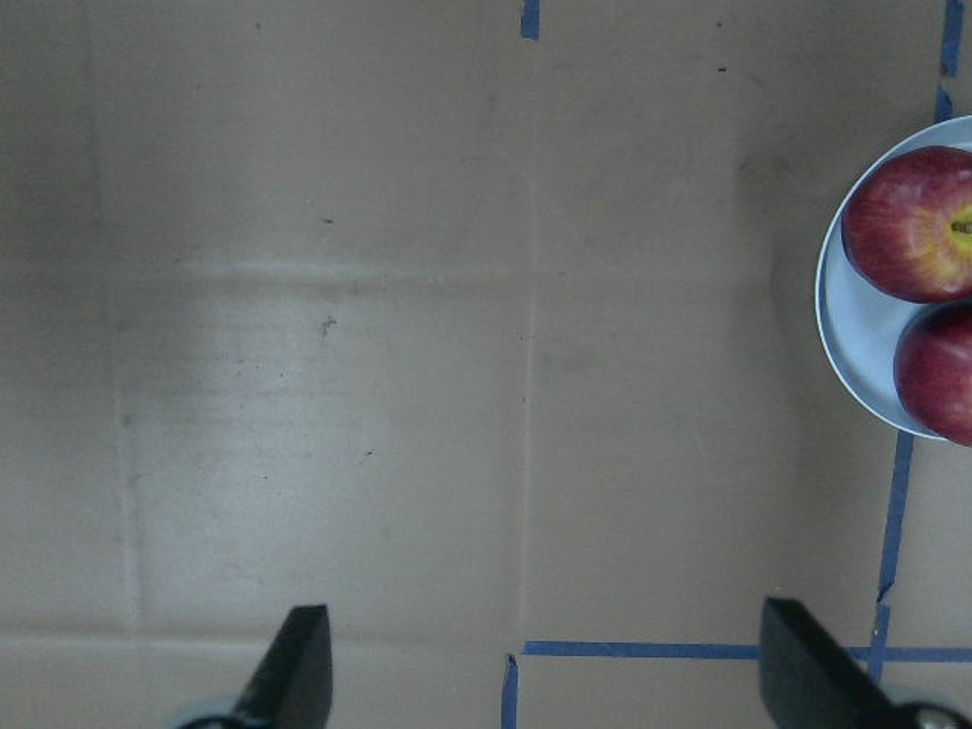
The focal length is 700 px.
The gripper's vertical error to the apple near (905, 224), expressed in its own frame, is 4.3 inches up.
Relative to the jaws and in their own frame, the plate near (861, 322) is 8.1 inches right, 2.3 inches up and 10.1 inches forward.
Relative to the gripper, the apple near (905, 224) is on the right.
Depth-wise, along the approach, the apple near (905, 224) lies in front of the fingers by 7.5 inches.
